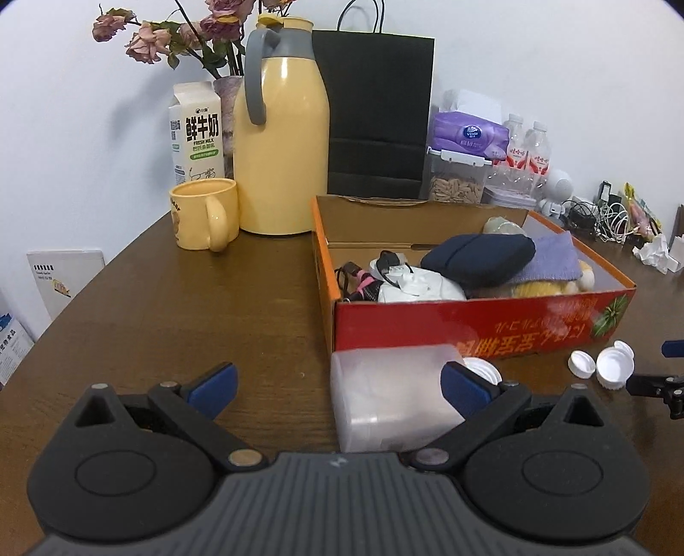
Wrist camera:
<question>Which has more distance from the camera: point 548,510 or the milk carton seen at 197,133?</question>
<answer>the milk carton seen at 197,133</answer>
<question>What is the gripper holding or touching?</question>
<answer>a frosted plastic box</answer>
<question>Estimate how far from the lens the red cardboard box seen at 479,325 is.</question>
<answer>208 millimetres</answer>
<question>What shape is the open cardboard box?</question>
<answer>rectangular</answer>
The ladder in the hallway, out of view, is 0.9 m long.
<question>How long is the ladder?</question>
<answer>The ladder is 0.9 m long.</answer>
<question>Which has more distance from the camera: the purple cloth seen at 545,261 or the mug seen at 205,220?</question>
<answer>the mug</answer>
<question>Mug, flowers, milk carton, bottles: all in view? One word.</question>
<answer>Yes</answer>
